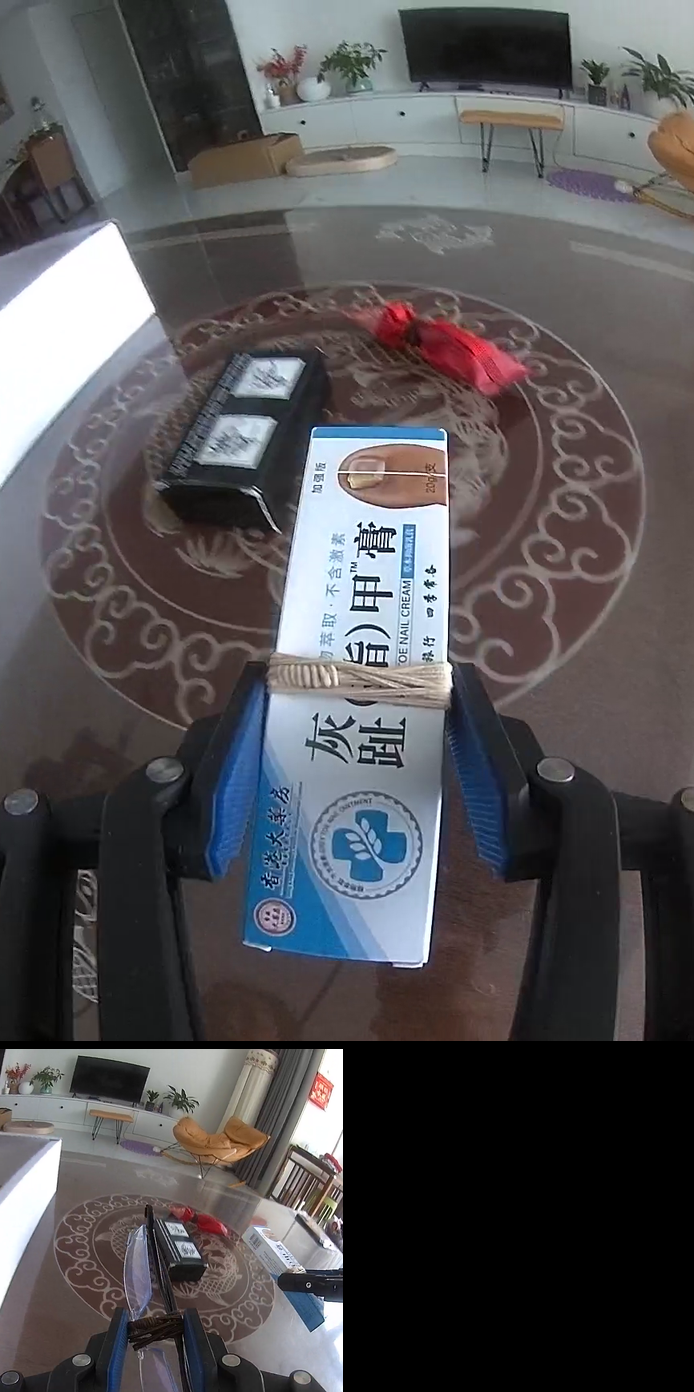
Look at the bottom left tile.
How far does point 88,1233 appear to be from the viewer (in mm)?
349

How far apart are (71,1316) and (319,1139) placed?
118.25 inches

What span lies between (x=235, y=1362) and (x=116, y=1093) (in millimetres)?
3043

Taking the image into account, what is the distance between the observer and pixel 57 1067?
2243 millimetres

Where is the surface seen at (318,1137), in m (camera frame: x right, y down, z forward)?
(1.715, -1.025, 2.293)

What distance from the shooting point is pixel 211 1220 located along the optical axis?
458mm

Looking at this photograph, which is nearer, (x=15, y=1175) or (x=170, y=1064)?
(x=15, y=1175)

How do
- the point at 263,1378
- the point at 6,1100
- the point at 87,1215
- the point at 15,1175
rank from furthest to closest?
the point at 6,1100 > the point at 87,1215 > the point at 15,1175 > the point at 263,1378

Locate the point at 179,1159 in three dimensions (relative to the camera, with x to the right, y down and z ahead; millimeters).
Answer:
(88, -642, 2434)

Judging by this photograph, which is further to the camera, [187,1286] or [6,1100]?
[6,1100]

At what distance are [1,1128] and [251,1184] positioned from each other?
117.42 inches

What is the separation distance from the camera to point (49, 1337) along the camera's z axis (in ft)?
0.64

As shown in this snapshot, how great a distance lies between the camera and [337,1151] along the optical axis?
2.39m

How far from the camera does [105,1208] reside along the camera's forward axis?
42.5 cm

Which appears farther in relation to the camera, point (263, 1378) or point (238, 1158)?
point (238, 1158)

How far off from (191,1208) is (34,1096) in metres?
2.78

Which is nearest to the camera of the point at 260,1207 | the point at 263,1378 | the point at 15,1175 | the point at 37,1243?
the point at 263,1378

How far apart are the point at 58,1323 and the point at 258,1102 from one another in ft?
9.90

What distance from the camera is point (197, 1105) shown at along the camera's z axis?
9.166 ft

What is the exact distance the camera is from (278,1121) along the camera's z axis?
7.606 feet

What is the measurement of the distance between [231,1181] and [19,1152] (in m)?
2.43

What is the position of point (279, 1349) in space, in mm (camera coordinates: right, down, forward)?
(158, 175, 277)

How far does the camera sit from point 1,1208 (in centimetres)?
18.6
